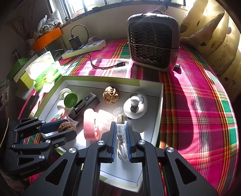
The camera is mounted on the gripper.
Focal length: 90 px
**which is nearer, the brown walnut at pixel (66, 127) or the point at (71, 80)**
the brown walnut at pixel (66, 127)

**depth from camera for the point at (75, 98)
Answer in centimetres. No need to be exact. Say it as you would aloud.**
eighteen centimetres

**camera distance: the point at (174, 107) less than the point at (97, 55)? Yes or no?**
yes

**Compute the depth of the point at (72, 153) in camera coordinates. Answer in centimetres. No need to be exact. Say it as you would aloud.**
six centimetres

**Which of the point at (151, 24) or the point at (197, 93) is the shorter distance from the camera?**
the point at (151, 24)

